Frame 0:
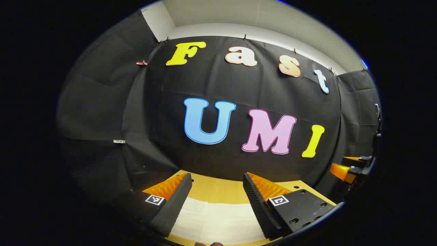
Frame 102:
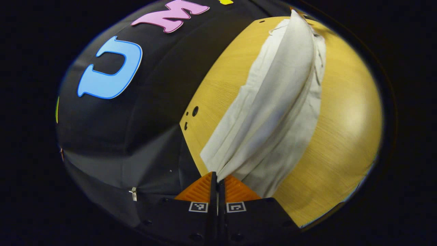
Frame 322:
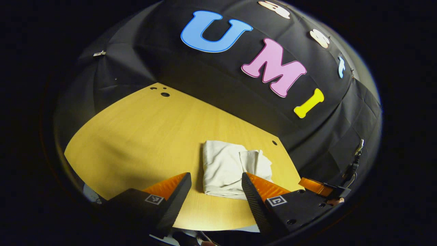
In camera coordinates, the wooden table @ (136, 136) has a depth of 27.1 centimetres.
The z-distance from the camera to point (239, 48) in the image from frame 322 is 40.4 centimetres.
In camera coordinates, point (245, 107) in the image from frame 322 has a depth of 70.2 centimetres.
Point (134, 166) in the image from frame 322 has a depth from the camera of 20.2 centimetres.
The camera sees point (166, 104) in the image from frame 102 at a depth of 50.4 centimetres.
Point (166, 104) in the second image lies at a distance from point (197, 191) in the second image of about 52.6 centimetres.
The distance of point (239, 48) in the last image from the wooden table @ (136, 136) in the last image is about 60.6 centimetres.
